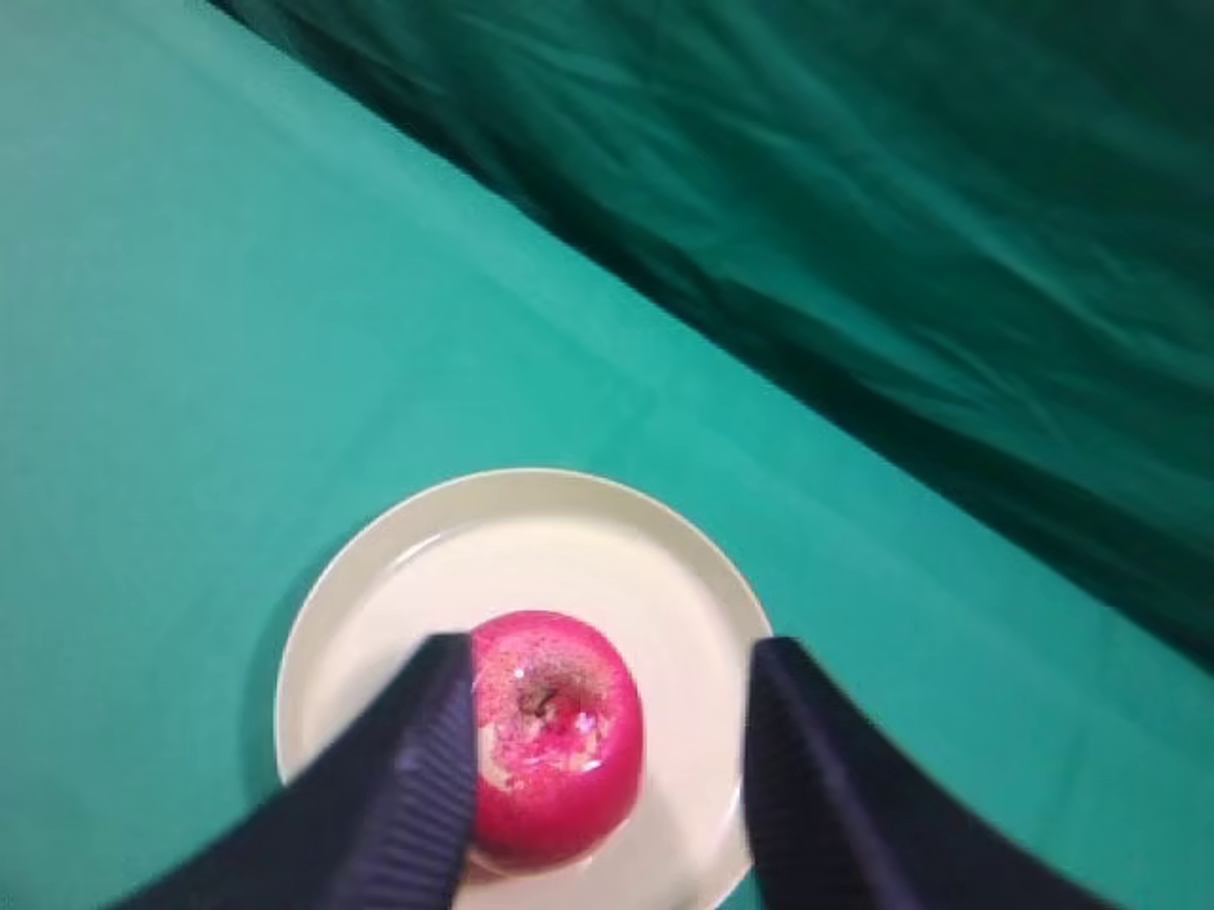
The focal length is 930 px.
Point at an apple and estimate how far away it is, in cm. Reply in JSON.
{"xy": [554, 691], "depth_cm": 28.8}
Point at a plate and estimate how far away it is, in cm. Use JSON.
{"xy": [524, 539], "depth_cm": 39.5}
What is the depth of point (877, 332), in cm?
46.0
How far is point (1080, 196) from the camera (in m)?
0.361
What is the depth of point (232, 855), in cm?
7.2
